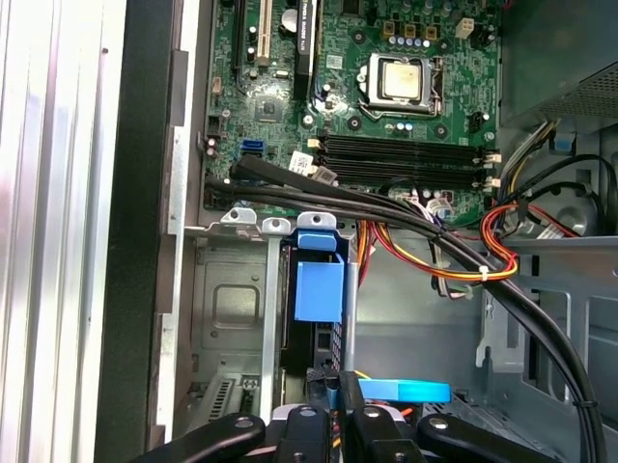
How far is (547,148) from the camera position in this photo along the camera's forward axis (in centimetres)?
34.0

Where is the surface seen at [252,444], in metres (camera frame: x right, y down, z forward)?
(-0.015, 0.054, 0.099)

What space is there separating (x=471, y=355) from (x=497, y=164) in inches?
6.56

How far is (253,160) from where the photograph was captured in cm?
24.8

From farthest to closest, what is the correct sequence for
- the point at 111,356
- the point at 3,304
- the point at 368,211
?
the point at 3,304 > the point at 368,211 > the point at 111,356

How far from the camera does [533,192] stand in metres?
0.34

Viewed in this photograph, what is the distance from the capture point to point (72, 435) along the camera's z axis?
0.998 feet

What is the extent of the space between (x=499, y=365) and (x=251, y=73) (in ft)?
0.96

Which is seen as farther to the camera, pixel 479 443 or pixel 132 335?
pixel 132 335

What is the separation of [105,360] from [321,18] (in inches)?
11.13

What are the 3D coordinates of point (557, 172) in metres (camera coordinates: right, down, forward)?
(0.223, -0.058, 0.339)

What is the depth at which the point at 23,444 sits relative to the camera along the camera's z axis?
0.987ft

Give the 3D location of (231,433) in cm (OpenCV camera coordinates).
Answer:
(-2.0, 5.1, 9.8)

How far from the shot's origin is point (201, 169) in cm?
29.8

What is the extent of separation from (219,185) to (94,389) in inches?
7.80

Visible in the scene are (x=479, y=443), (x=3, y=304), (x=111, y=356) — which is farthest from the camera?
(x=3, y=304)

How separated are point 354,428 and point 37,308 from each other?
1.001 ft

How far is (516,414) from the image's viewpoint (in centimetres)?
28.4

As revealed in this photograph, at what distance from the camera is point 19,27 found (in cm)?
31.2

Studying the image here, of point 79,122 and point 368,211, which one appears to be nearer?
point 368,211

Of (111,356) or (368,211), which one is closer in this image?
(111,356)

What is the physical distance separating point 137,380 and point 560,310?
25.2 cm

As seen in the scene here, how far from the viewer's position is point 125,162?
145mm
